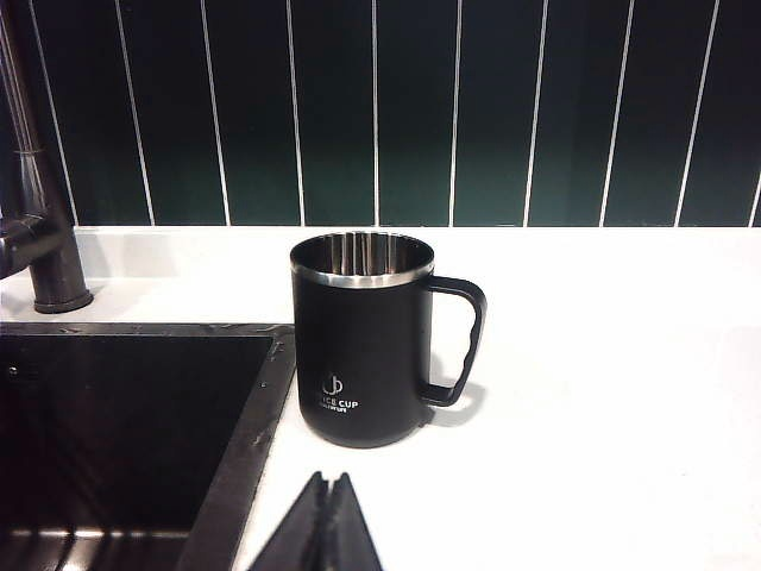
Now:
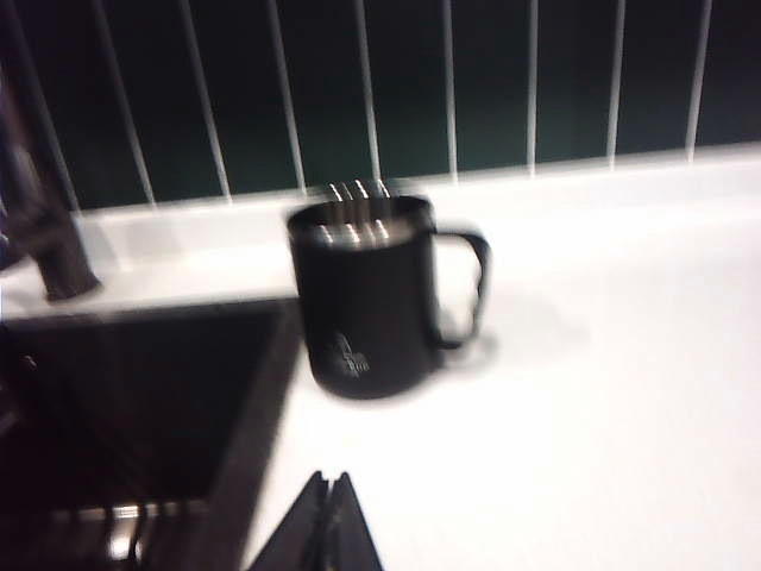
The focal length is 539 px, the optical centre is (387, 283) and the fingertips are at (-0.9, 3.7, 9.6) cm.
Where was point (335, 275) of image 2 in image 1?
[333, 310]
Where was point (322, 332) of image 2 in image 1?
[314, 367]
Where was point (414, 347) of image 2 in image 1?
[403, 390]
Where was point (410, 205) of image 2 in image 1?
[410, 248]
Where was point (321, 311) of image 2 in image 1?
[315, 345]
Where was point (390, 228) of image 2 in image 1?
[390, 269]
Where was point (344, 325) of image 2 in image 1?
[336, 361]
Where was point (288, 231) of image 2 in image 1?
[290, 260]
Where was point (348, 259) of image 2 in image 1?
[347, 295]
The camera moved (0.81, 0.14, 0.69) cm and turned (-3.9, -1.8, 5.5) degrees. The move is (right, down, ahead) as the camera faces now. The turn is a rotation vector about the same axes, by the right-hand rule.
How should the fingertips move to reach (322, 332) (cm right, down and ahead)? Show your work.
In image 1: (314, 367)
Lens distortion: small
With the camera's turn undone = (314, 367) rotated by (3.9, 1.8, -5.5) degrees = (338, 335)
Parallax in x = 338 - 322 = 16 px
Pixels from centre = 338 - 387 = -49 px
Depth = (focal length * move right - pixels from centre * move ahead) / parallax = (539 * 0.81 - (-49) * 0.69) / 16 = (436.59 - (-33.81)) / 16 = 470.4 / 16 = 29.4 cm
Right of the camera = (x - centre x) * depth / focal length = (322 - 387) * 29.4 / 539 = -3.5 cm
Down from the camera = (y - centre y) * depth / focal length = (332 - 283) * 29.4 / 539 = 2.7 cm
From the fingertips = (right, down, depth) - fingertips = (-3.5, 2.7, 29.4) - (-0.9, 3.7, 9.6) = (-2.6, -1.0, 19.8) cm
Between the fingers? no
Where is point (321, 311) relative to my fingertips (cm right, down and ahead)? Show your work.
In image 1: (315, 345)
Lens distortion: small
With the camera's turn undone = (315, 345) rotated by (3.9, 1.8, -5.5) degrees = (337, 314)
Parallax in x = 337 - 321 = 16 px
Pixels from centre = 337 - 387 = -50 px
Depth = (focal length * move right - pixels from centre * move ahead) / parallax = (539 * 0.81 - (-50) * 0.69) / 16 = (436.59 - (-34.5)) / 16 = 471.09 / 16 = 29.4 cm
Right of the camera = (x - centre x) * depth / focal length = (321 - 387) * 29.4 / 539 = -3.6 cm
Down from the camera = (y - centre y) * depth / focal length = (311 - 283) * 29.4 / 539 = 1.5 cm
From the fingertips = (right, down, depth) - fingertips = (-3.6, 1.5, 29.4) - (-0.9, 3.7, 9.6) = (-2.7, -2.2, 19.8) cm
Between the fingers? no
